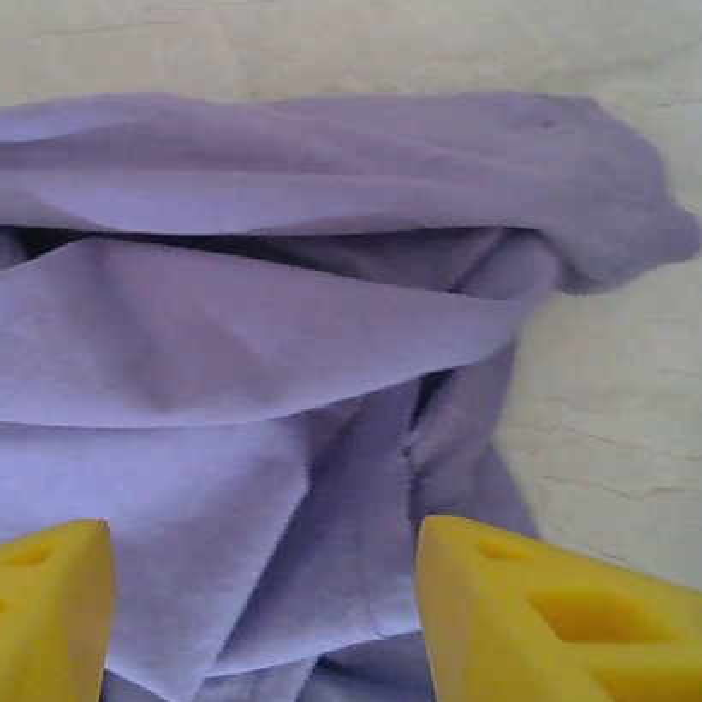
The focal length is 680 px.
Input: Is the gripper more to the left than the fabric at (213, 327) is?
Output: No
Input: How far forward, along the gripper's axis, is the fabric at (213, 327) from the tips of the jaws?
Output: 8 cm
